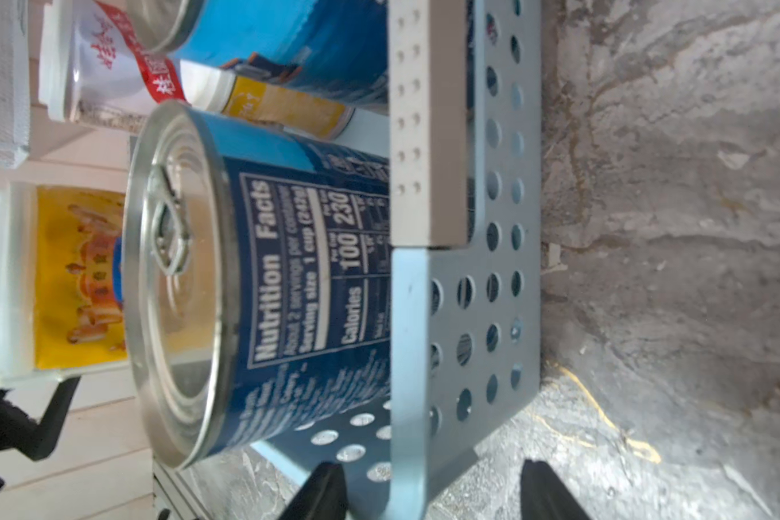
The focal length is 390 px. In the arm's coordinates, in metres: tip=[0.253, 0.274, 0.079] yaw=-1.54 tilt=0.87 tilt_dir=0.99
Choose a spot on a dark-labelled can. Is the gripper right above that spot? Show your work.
Dark-labelled can: pixel (257, 213)
Going straight down, the gripper lands at: (443, 483)
Gap right in the image ~ -0.032 m
Gap up in the image ~ 0.061 m
Image right, in the arm's axes = (cos(yaw), sin(yaw)) = (cos(-1.54), sin(-1.54)) = (0.031, -1.000)
Image up, in the arm's axes = (-sin(yaw), cos(yaw)) = (1.000, 0.031)
Move = gap right * image right + gap up * image up = -0.032 * (0.031, -1.000) + 0.061 * (1.000, 0.031) = (0.060, 0.034) m
Target = tip + move = (0.253, 0.274) + (0.060, 0.034) = (0.313, 0.308) m
Length of the move = sqrt(0.060**2 + 0.034**2) = 0.069 m
Lined up (within 0.02 m)? 0.069 >= 0.02, so no
